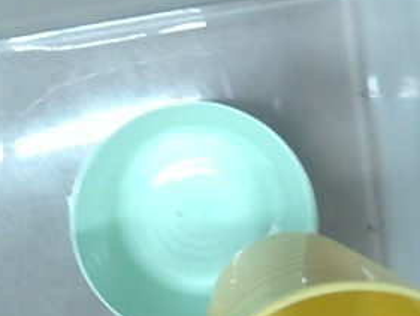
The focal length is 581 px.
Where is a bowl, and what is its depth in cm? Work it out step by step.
Position in the image: (184, 207)
Endpoints: (92, 290), (271, 129)
Size in pixels = √((271 - 92)² + (290 - 129)²) = 241 px
True size ≈ 12.8 cm
Distance from the camera = focal length · true size / size in pixels = 581 · 12.8 / 241 = 30.9 cm
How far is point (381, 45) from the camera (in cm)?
29.5
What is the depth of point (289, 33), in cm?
31.3
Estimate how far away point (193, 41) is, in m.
0.315
